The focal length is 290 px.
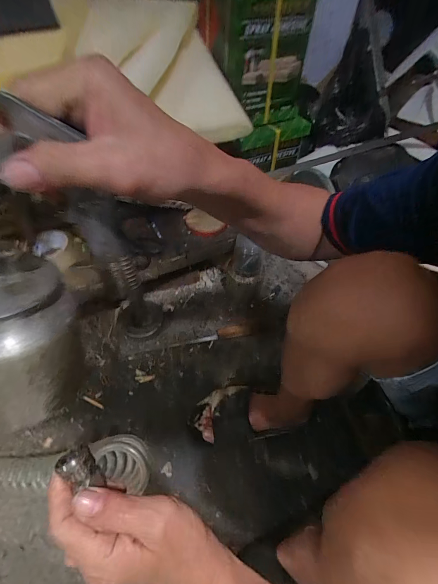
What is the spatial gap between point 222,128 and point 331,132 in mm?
587

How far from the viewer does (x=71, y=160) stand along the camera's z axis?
158 mm

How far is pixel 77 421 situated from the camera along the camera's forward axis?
0.633 meters

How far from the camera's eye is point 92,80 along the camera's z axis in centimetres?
15.6

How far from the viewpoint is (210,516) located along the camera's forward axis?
1.767 ft

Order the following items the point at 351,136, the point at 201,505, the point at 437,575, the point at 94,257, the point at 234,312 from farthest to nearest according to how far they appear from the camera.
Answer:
the point at 351,136 → the point at 234,312 → the point at 201,505 → the point at 94,257 → the point at 437,575

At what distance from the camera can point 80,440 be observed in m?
0.610

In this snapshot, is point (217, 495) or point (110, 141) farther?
point (217, 495)

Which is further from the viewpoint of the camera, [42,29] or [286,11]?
[286,11]

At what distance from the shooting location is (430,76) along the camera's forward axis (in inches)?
40.15

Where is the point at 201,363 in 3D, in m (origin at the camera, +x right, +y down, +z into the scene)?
(-0.045, 0.178, 0.722)

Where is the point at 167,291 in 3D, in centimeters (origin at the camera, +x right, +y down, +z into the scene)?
(-14.8, -0.1, 84.5)

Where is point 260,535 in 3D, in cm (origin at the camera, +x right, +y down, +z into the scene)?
(7.7, 44.4, 53.1)

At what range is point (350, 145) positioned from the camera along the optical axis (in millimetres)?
1035

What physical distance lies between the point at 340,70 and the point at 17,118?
1449 millimetres

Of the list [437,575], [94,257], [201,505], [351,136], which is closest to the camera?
[437,575]

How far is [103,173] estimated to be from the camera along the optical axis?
16.0cm

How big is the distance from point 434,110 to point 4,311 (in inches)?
54.48

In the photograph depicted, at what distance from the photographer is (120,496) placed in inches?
7.91

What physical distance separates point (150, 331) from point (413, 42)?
4.483ft

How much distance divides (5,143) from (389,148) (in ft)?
3.002

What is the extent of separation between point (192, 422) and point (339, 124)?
3.584 feet

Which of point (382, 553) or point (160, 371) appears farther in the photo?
point (160, 371)
